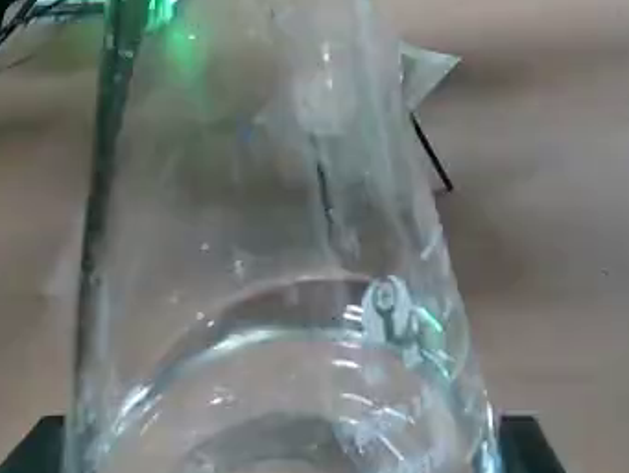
Input: For the log: distance between point 482,427 and point 172,370? [inches] Leave out the unit.
Output: 12.2
Input: Point 67,198 is further than point 537,379 by how much? [inches] Leave out the unit.
Output: 11.2
Input: If you measured straight from point 67,198 to point 281,344 with a ruler, what would you get? [inches] Leave out the unit.
Output: 23.9
